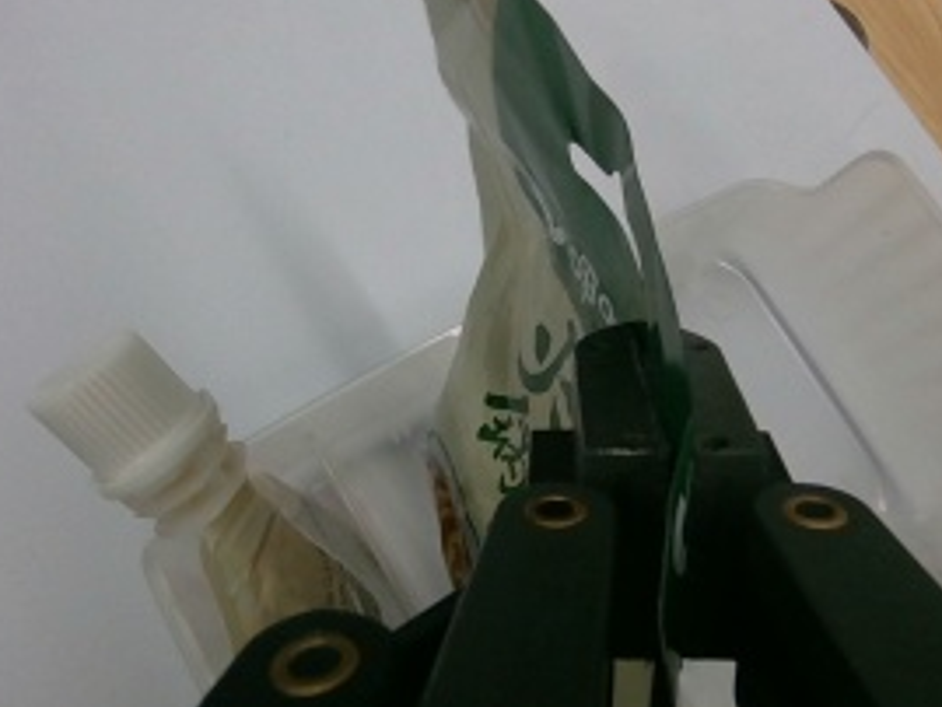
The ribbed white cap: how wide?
0.8 in

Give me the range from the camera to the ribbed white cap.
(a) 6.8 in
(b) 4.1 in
b

